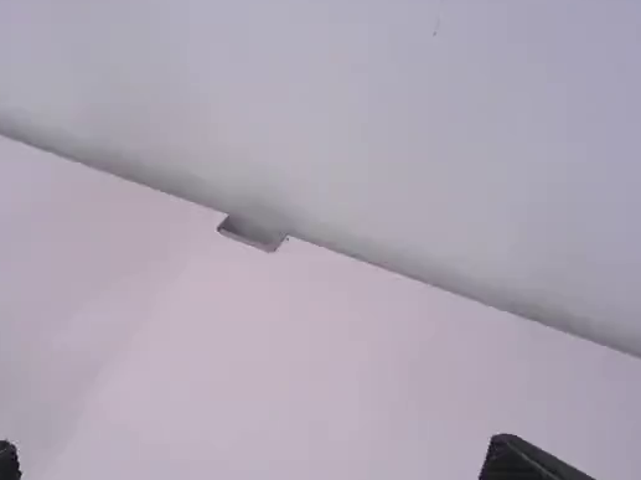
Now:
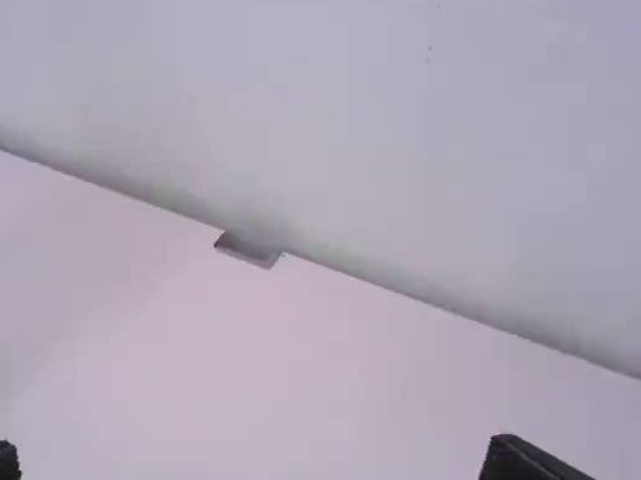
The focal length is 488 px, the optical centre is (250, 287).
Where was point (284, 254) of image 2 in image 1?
[288, 237]
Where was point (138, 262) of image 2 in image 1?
[141, 247]
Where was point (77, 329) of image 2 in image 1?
[81, 314]
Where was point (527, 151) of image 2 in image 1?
[536, 128]
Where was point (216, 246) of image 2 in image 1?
[219, 230]
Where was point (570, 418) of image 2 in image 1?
[578, 400]
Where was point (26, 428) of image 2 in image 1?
[32, 413]
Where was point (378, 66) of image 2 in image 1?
[383, 42]
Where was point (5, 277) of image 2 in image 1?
[9, 263]
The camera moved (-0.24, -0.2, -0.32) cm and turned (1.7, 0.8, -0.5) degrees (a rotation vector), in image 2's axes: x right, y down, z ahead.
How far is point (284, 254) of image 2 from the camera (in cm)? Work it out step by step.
In image 1: (288, 237)
Lens distortion: small
Corrected for the turn = (288, 237) rotated by (-1.7, -0.8, 0.5) degrees = (281, 252)
Parallax in x = 281 - 284 = -3 px, too small to triangulate
Depth ≈ 48.5 cm
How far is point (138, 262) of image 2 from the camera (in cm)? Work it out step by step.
In image 1: (141, 247)
Lens distortion: small
Corrected for the turn = (141, 247) rotated by (-1.7, -0.8, 0.5) degrees = (134, 260)
Parallax in x = 134 - 138 = -4 px, too small to triangulate
Depth ≈ 46.8 cm
